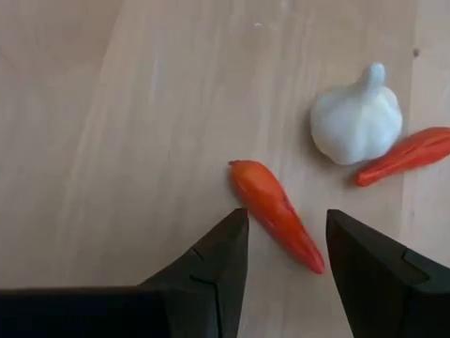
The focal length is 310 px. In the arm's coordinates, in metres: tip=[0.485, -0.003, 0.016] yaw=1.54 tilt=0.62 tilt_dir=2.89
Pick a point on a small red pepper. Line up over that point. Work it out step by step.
Small red pepper: at (276, 215)
Where the gripper would land: (282, 223)
Offset right in the image: about -0.002 m
Offset up in the image: about 0.003 m
Image right, in the arm's axes = (cos(yaw), sin(yaw)) = (cos(1.54), sin(1.54)) = (0.031, 1.000)
Image up, in the arm's axes = (-sin(yaw), cos(yaw)) = (-1.000, 0.031)
Move = offset right * image right + offset up * image up = -0.002 * (0.031, 1.000) + 0.003 * (-1.000, 0.031) = (-0.003, -0.002) m
Goal = tip + move = (0.485, -0.003) + (-0.003, -0.002) = (0.482, -0.005) m
Distance to move = sqrt((-0.003)^2 + (-0.002)^2) = 0.004 m
Lined up to begin with (within 0.02 m)? 0.004 < 0.02, so yes
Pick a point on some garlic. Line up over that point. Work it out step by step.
Garlic: at (357, 123)
Where the gripper would land: (282, 223)
Offset right in the image: about 0.025 m
Offset up in the image: about 0.036 m
Image right, in the arm's axes = (cos(yaw), sin(yaw)) = (cos(1.54), sin(1.54)) = (0.031, 1.000)
Image up, in the arm's axes = (-sin(yaw), cos(yaw)) = (-1.000, 0.031)
Move = offset right * image right + offset up * image up = 0.025 * (0.031, 1.000) + 0.036 * (-1.000, 0.031) = (-0.035, 0.026) m
Goal = tip + move = (0.485, -0.003) + (-0.035, 0.026) = (0.450, 0.023) m
Distance to move = sqrt((-0.035)^2 + 0.026^2) = 0.044 m
Lined up to begin with (within 0.02 m)? 0.044 >= 0.02, so no
